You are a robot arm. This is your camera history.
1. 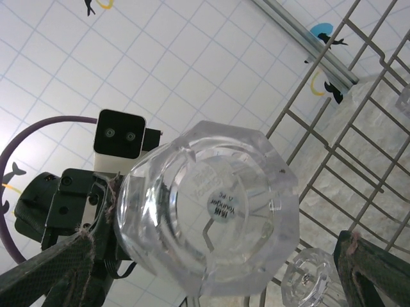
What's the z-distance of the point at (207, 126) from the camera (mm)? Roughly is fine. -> Approx. 98 millimeters.
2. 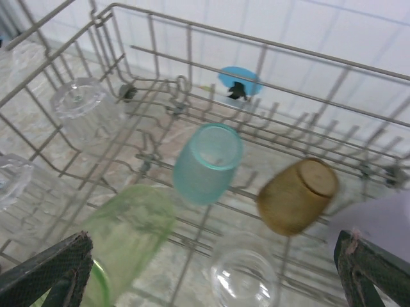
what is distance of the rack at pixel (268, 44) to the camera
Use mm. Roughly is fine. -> Approx. 385 millimeters.
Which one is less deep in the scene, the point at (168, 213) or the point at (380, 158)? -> The point at (168, 213).
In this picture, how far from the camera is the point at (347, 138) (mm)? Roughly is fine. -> Approx. 441 millimeters.
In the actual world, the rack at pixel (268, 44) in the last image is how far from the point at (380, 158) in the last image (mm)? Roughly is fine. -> Approx. 266 millimeters.
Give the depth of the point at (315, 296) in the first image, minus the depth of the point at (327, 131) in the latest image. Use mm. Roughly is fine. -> -229 millimeters.
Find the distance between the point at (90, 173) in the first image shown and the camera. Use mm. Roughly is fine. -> Approx. 207 millimeters.
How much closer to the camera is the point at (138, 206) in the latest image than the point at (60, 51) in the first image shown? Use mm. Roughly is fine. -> 346 millimeters.
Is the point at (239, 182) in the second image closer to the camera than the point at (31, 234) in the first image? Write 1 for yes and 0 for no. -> 0
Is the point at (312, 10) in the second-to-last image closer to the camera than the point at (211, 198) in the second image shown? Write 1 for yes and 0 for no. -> 0
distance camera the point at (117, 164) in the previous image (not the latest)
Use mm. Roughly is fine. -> Approx. 228 millimeters.
